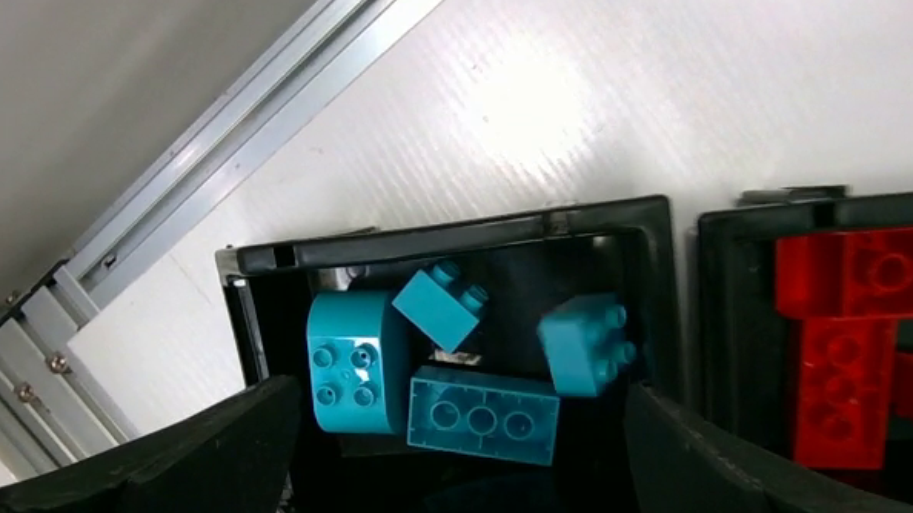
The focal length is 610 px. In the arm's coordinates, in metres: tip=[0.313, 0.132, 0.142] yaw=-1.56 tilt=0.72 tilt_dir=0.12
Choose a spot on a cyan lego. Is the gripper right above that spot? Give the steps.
Cyan lego: at (471, 413)
Where the gripper would land: (499, 319)
Error right in the image: about -0.010 m
Error up in the image: about -0.037 m
Image right, in the arm's axes = (cos(yaw), sin(yaw)) = (cos(-1.56), sin(-1.56)) = (0.011, -1.000)
Image up, in the arm's axes = (-sin(yaw), cos(yaw)) = (1.000, 0.011)
Move = error right * image right + error up * image up = -0.010 * (0.011, -1.000) + (-0.037) * (1.000, 0.011) = (-0.037, 0.010) m
Goal = tip + move = (0.313, 0.132) + (-0.037, 0.010) = (0.276, 0.142) m
Length of the move = sqrt((-0.037)^2 + 0.010^2) = 0.038 m
Lined up (within 0.02 m)? 0.038 >= 0.02, so no
